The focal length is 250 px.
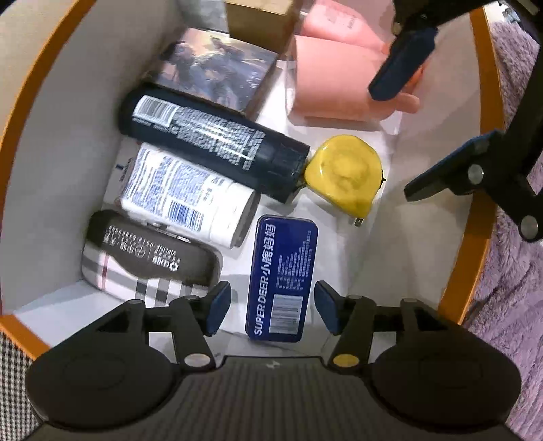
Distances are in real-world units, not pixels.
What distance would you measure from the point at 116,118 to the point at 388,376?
0.192 metres

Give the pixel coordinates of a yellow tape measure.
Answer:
(344,175)

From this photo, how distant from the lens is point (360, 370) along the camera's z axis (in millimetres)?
57

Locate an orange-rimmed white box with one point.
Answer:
(51, 142)

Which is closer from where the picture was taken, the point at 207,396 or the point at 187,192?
the point at 207,396

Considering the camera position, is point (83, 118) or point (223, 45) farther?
point (223, 45)

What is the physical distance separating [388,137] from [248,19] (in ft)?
0.452

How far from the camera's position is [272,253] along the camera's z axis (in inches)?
5.81

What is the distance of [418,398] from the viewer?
41mm

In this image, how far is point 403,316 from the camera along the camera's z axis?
0.079m

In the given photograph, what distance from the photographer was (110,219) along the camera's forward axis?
0.476 ft

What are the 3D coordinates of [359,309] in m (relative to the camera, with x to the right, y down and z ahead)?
(0.033, 0.032, 0.088)

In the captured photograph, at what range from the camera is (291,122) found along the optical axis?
17.5cm

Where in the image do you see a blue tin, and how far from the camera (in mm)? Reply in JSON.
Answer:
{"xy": [282, 275], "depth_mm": 148}

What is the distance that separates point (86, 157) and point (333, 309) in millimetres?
163

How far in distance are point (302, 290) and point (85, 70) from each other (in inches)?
7.18

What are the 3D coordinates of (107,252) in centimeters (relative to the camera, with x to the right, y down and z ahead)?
(-11.0, 1.7, 14.2)

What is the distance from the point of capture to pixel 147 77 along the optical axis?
13.4 cm

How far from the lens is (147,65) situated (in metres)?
0.136
